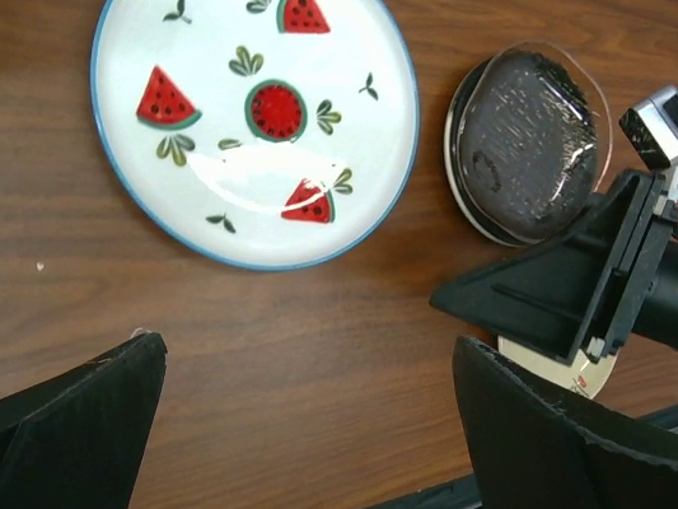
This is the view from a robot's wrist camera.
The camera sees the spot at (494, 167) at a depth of 0.377m.
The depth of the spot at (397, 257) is 0.366m.
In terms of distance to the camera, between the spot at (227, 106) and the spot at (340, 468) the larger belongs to the spot at (340, 468).
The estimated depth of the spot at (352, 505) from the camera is 0.356m.
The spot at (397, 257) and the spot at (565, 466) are 0.289m apart.
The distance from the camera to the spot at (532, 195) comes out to 0.393m.
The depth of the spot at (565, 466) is 0.079m.
